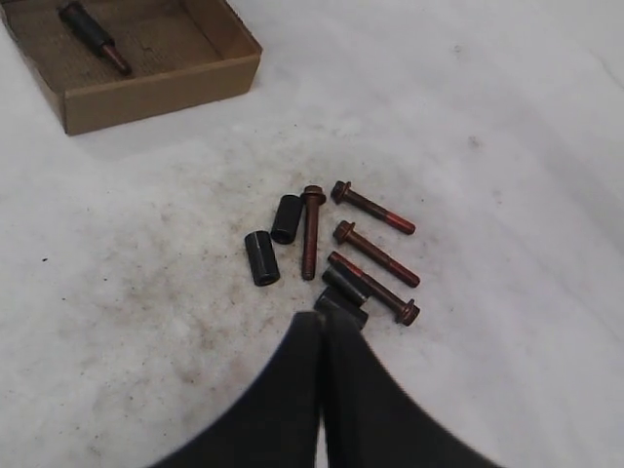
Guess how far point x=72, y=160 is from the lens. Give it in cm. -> 33 centimetres
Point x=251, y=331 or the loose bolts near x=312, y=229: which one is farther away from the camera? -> the loose bolts near x=312, y=229
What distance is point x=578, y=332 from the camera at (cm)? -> 39 centimetres
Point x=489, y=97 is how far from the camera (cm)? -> 53 centimetres
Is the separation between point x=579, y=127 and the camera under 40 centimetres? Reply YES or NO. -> NO
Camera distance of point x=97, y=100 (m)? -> 0.32 metres
